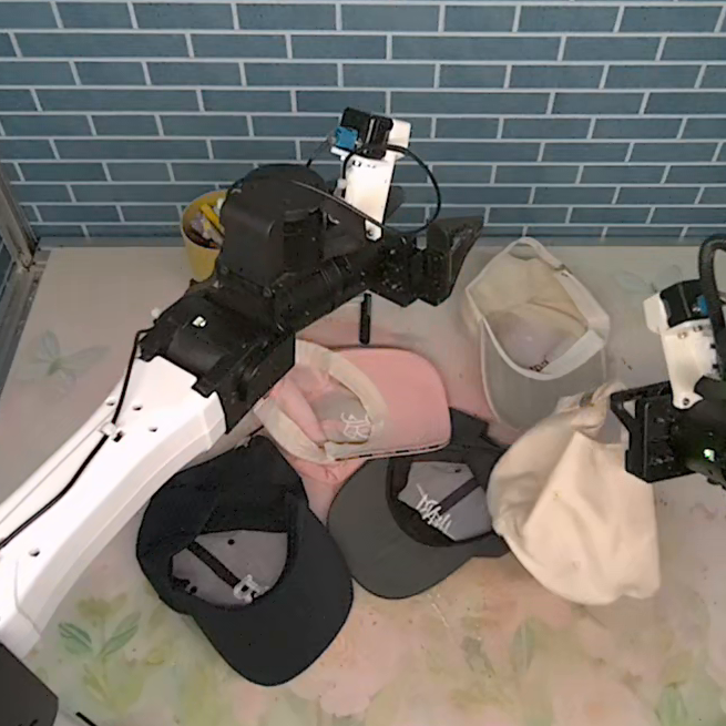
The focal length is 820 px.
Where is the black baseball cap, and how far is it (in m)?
(308, 582), 0.879 m
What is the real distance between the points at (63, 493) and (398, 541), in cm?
53.1
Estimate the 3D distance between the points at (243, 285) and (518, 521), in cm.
32.1
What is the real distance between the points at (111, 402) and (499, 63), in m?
0.724
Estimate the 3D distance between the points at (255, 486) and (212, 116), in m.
0.500
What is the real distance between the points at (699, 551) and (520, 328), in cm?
36.3
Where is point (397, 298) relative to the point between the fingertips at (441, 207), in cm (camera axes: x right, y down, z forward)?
-4.0, 8.0, -6.2
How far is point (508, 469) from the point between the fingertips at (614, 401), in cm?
13.0
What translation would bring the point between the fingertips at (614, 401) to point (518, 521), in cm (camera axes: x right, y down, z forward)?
-8.6, 10.1, -1.3
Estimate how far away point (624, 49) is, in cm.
102.1
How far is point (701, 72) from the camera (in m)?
1.052
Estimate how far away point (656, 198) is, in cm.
121.4
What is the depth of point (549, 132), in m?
1.114
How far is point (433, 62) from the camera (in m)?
1.033
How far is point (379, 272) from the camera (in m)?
0.635
